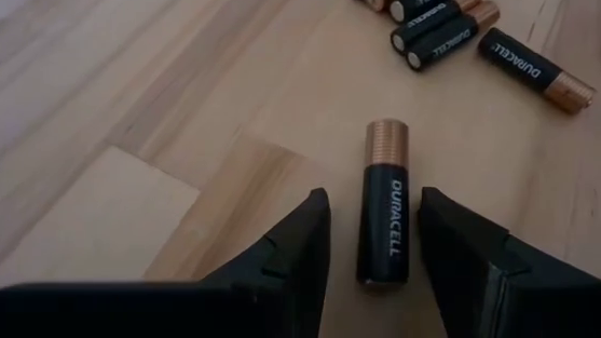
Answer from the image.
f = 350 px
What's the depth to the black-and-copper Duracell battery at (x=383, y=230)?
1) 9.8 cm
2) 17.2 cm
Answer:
1
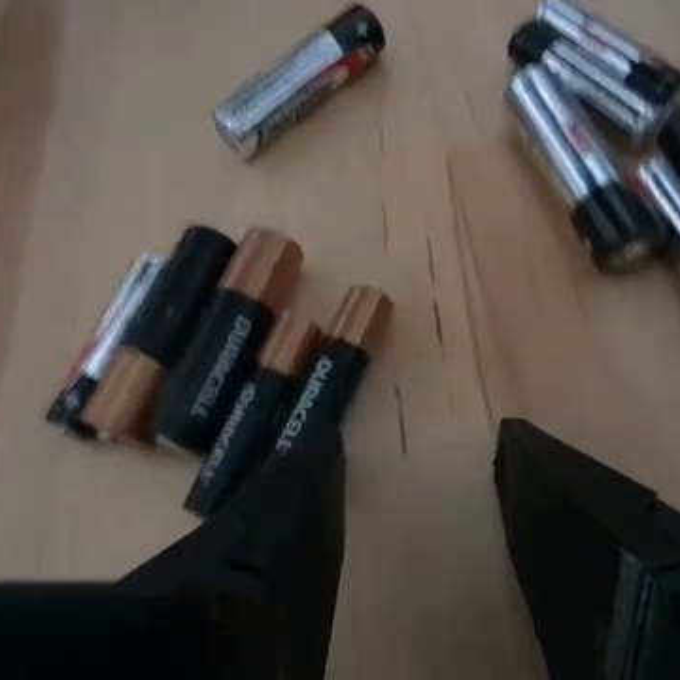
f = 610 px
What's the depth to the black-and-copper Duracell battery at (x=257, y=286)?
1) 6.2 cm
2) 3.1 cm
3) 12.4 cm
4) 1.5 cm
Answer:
3
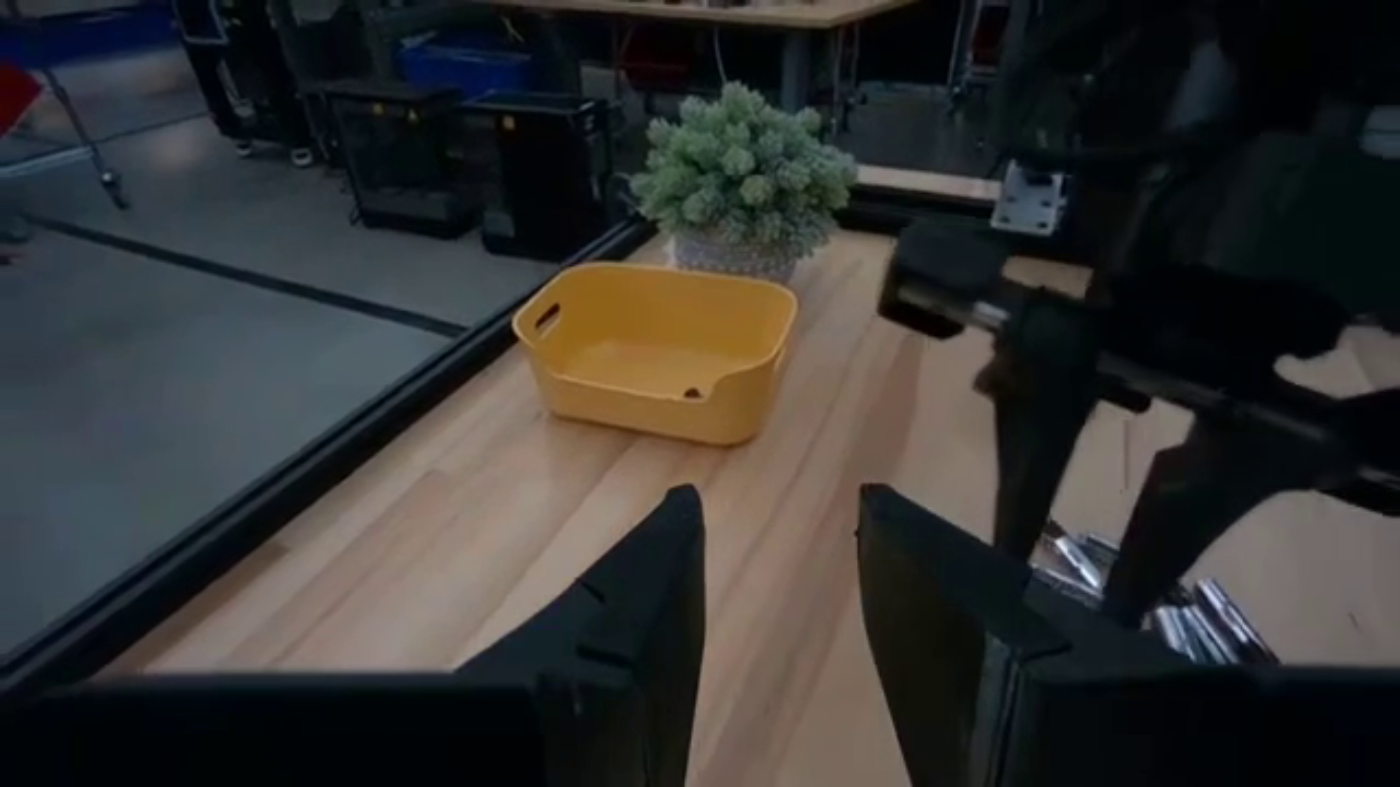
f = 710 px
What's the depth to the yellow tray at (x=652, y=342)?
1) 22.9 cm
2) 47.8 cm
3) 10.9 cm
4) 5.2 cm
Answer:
2
